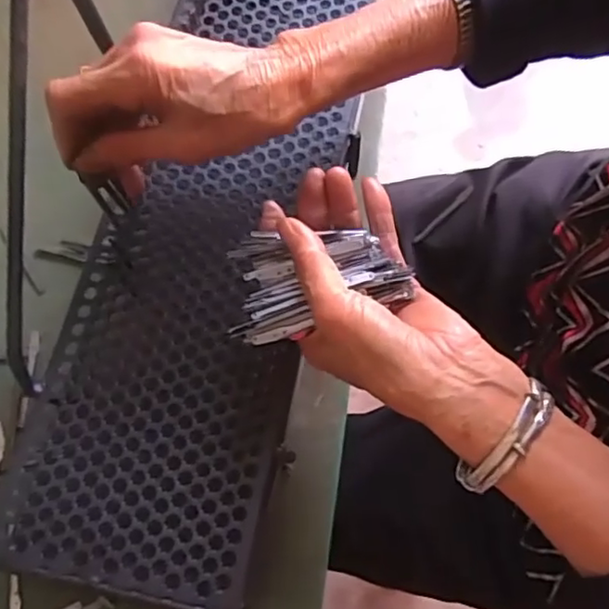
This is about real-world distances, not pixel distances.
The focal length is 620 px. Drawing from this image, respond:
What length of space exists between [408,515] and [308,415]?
152 millimetres

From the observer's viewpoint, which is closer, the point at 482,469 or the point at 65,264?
the point at 482,469

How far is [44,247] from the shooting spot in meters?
0.472

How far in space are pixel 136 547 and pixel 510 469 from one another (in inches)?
8.12

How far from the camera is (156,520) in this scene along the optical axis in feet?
1.151

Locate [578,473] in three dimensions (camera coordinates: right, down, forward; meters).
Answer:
(0.126, 0.077, 0.279)

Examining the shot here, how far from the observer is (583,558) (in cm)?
27.6

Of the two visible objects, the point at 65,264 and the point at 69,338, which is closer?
the point at 69,338

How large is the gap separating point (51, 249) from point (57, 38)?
171mm

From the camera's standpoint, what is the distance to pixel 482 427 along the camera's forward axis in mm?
282

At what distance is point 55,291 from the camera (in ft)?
1.534

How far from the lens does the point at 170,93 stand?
305 mm

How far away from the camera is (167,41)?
1.003 ft

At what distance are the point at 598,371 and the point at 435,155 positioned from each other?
2.829 feet

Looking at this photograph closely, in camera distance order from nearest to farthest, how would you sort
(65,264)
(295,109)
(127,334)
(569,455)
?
(569,455) → (295,109) → (127,334) → (65,264)

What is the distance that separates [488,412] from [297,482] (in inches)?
7.02

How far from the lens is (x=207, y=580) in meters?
0.340

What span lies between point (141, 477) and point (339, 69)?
0.254 metres

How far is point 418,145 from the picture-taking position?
1.154m

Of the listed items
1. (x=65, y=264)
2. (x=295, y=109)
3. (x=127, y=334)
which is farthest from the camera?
(x=65, y=264)

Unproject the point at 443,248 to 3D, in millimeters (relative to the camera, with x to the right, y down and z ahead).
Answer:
(118, -47, 518)

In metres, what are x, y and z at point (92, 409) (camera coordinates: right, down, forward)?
(-0.125, 0.062, 0.372)

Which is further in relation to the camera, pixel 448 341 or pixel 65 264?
pixel 65 264
